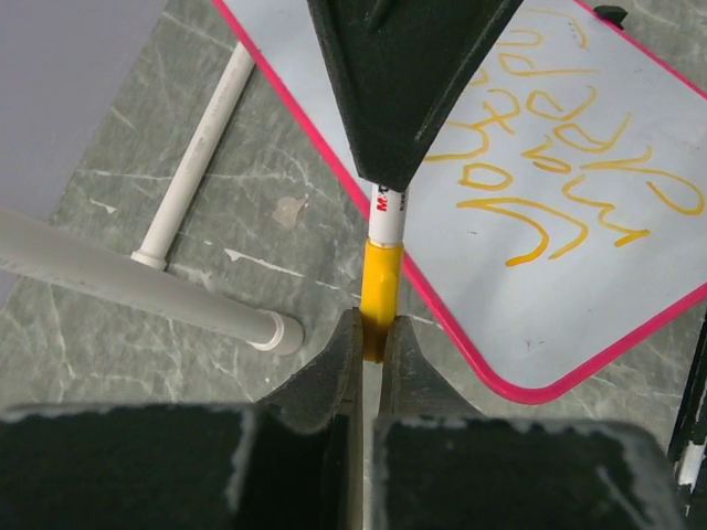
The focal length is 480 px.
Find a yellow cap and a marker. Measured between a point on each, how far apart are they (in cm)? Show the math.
Yellow cap: at (382, 256), depth ~ 13.1 cm
Marker: at (389, 201), depth ~ 12.4 cm
Gap in the image plane ~ 1.4 cm
Depth gap = 13.1 - 12.4 = 0.7 cm
Total distance = sqrt(gap in the image plane**2 + depth gap**2) = sqrt(1.4**2 + 0.7**2) = 1.6 cm
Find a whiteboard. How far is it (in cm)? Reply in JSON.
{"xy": [601, 195], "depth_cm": 27.7}
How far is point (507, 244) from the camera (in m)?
0.245
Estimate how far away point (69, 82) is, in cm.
56.9
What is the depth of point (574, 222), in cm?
26.1
